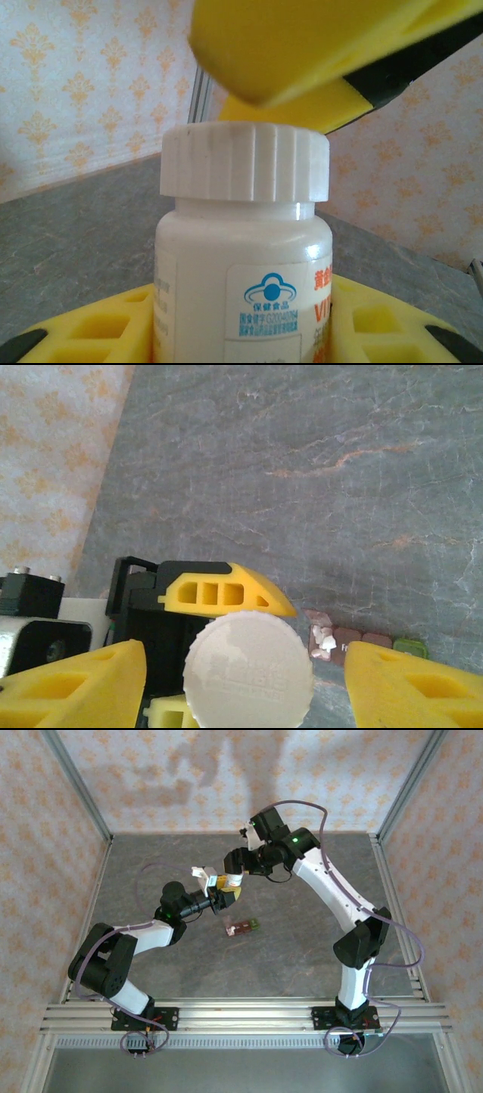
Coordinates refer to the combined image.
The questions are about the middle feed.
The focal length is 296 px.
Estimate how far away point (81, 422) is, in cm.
57.5
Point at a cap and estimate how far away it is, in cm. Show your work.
Position in the image: (249, 673)
Edges: (183, 669), (312, 669)
Apparent span = 312 - 183 = 129 px
True span ≈ 4.1 cm
Depth = focal length * true span / apparent span = 296 * 4.1 / 129 = 9.4 cm
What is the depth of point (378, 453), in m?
0.325
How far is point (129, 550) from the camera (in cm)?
53.3
